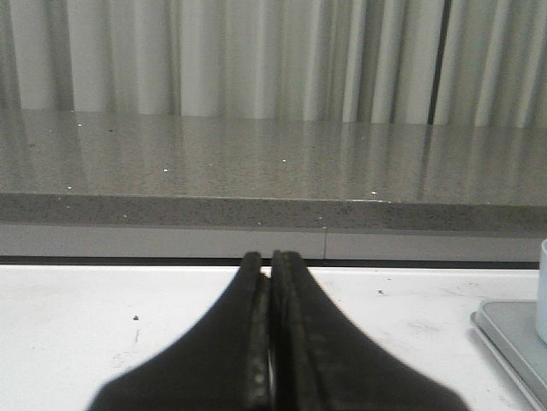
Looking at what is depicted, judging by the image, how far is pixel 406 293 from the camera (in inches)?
19.94

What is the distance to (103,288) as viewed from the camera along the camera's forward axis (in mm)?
491

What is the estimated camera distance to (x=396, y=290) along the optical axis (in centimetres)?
51.2

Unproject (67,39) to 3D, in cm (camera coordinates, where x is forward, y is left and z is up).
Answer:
(102.2, 50.1, 35.4)

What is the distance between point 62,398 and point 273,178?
366mm

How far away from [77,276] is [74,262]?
38 millimetres

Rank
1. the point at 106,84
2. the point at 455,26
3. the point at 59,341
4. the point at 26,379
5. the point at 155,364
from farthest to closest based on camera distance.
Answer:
the point at 106,84 > the point at 455,26 > the point at 59,341 > the point at 26,379 > the point at 155,364

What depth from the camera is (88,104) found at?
1076mm

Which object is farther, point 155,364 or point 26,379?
point 26,379

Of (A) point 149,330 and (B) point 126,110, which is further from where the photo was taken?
(B) point 126,110

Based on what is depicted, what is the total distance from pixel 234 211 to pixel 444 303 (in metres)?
0.271

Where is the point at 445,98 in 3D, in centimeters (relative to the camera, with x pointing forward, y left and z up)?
(103.3, -42.0, 21.6)

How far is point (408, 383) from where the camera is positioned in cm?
6.1

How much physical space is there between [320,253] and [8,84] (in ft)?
2.990

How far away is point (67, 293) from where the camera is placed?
0.476m

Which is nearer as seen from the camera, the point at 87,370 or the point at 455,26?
the point at 87,370

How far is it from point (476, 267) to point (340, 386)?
23.70 inches

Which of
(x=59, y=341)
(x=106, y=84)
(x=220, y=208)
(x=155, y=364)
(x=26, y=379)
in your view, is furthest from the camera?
(x=106, y=84)

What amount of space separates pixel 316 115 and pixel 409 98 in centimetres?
23.5

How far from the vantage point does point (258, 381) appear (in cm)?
6.4

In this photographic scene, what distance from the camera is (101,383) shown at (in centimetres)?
36.0

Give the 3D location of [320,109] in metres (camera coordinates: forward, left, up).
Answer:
(1.099, -0.120, 0.202)

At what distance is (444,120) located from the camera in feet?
3.455
